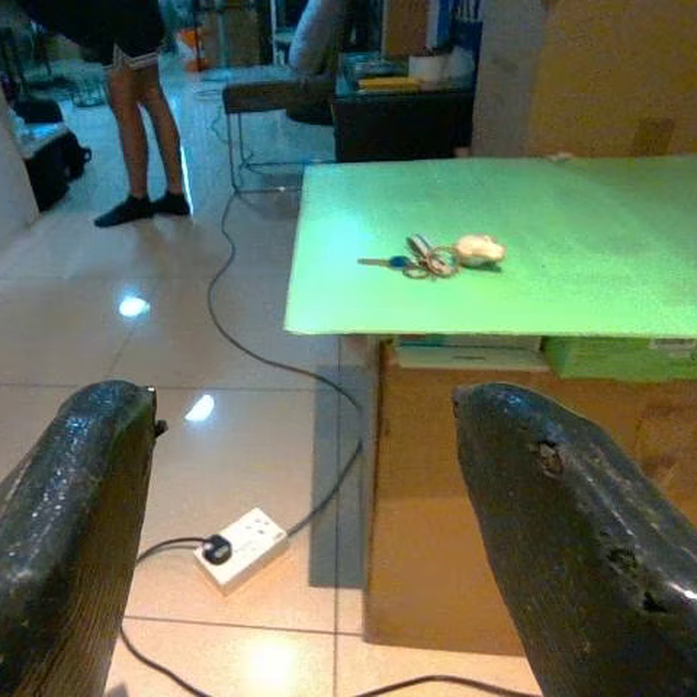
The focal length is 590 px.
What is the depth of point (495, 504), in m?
0.089
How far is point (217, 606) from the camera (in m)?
0.874
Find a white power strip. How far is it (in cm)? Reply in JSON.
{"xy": [257, 540], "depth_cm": 92.4}
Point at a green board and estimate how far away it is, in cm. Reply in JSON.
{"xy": [616, 243], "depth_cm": 55.0}
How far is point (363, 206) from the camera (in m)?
0.664
